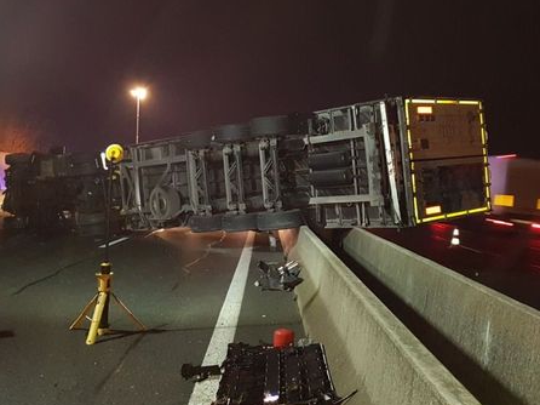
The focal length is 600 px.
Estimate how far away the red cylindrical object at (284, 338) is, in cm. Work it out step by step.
Edge pixels: (272, 338), (294, 338)
Actual span ≈ 24.5 cm
Span in the image = 294 − 272 = 22 px
Distance = focal length × actual span ÷ span in the image = 600 × 24.5 ÷ 22 = 668.2 cm
